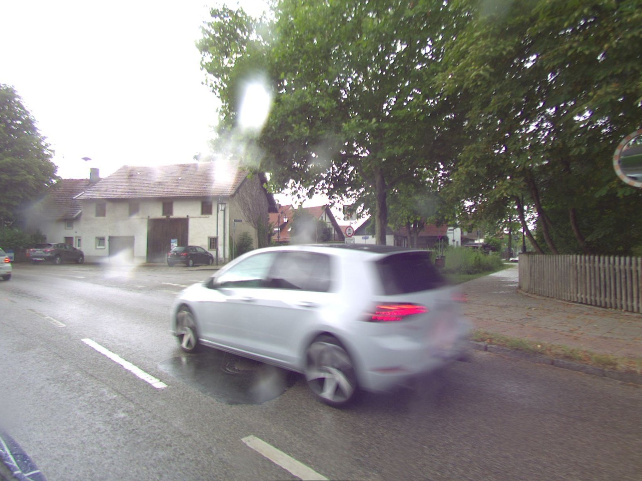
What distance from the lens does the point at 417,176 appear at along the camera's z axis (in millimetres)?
15591

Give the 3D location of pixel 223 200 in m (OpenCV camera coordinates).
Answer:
(-7.65, -3.09, 31.32)

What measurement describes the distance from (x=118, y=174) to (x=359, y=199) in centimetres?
2756

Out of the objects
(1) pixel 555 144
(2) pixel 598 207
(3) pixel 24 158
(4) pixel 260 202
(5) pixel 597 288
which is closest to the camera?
(1) pixel 555 144

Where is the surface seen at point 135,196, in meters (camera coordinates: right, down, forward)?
(-15.07, -3.47, 32.28)

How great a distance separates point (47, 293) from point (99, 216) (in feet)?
75.6

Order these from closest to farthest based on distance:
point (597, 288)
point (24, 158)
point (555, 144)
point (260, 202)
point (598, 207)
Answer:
1. point (555, 144)
2. point (597, 288)
3. point (598, 207)
4. point (24, 158)
5. point (260, 202)

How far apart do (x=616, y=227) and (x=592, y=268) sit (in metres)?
3.47

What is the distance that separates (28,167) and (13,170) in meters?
1.34

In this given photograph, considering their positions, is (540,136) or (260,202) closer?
(540,136)

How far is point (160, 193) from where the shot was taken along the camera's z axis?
32.1 meters

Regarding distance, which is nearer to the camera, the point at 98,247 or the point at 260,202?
the point at 98,247

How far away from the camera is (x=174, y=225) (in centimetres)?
3194

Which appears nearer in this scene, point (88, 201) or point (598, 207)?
point (598, 207)

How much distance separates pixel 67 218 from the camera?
3329cm

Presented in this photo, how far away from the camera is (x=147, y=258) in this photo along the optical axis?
32.3 m

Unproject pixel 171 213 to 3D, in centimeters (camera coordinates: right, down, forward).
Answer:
(-1211, -213, 3226)

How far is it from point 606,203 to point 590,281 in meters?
3.26

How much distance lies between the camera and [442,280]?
303cm

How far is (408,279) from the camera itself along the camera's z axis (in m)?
3.24

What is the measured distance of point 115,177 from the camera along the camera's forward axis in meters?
36.7

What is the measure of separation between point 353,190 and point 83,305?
10841mm

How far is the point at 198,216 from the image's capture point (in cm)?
3165
